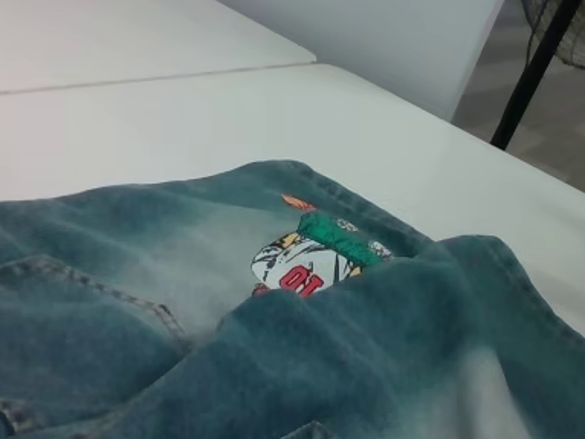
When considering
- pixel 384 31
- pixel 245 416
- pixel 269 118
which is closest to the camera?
pixel 245 416

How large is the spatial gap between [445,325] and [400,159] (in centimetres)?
32.2

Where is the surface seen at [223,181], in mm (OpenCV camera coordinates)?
(-44, -25, 600)

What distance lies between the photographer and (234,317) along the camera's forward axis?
415 millimetres

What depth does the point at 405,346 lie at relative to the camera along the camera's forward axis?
45.5 cm

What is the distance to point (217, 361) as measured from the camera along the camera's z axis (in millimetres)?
380

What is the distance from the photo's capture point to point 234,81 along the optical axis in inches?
32.10

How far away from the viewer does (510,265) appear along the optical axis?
1.873 ft

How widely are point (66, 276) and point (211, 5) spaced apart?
645 mm

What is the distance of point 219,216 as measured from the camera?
0.549 metres

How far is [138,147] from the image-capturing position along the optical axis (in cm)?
61.9

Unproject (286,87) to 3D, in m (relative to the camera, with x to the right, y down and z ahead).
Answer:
(-0.006, -0.121, 0.853)

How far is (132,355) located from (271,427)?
2.81 inches

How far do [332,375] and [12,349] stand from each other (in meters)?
0.132

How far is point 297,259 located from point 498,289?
0.124 meters

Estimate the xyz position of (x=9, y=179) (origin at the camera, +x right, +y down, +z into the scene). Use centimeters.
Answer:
(-15.4, -2.2, 52.2)

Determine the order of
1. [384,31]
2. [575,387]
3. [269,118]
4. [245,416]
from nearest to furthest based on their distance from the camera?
1. [245,416]
2. [575,387]
3. [269,118]
4. [384,31]

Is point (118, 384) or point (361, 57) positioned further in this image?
point (361, 57)

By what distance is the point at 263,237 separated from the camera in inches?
21.49

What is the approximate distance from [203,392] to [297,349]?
5.8 cm

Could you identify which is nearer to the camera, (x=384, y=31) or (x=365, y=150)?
(x=365, y=150)

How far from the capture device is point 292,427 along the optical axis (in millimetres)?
382

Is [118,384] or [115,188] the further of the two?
[115,188]
